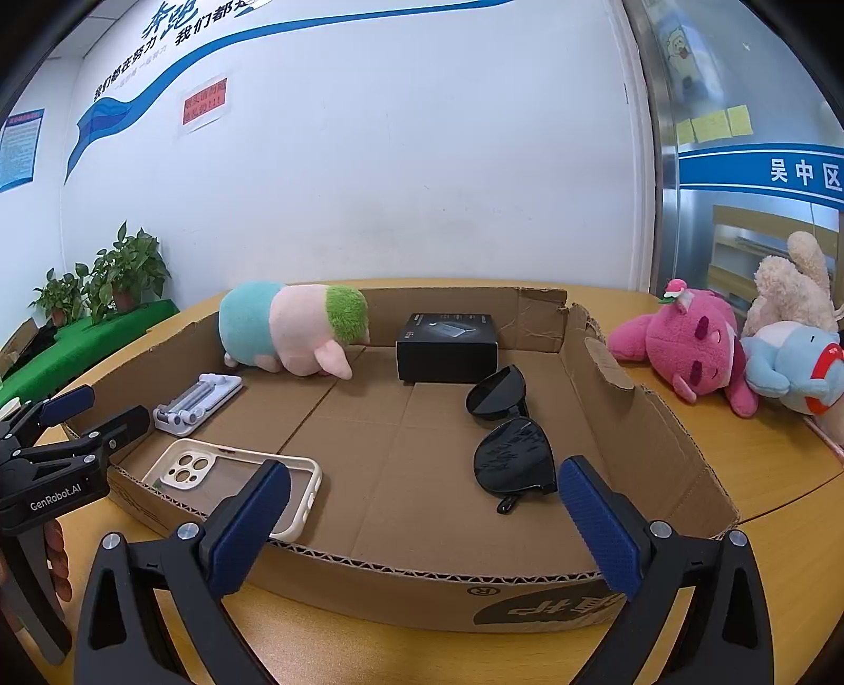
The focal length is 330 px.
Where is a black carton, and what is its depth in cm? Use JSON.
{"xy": [438, 348], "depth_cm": 30.8}
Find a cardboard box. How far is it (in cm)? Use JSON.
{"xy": [402, 540], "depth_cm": 16.8}
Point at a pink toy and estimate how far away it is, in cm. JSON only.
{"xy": [690, 341], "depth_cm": 25.7}
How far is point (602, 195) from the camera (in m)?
0.699
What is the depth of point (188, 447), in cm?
22.8
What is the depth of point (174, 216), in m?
0.869
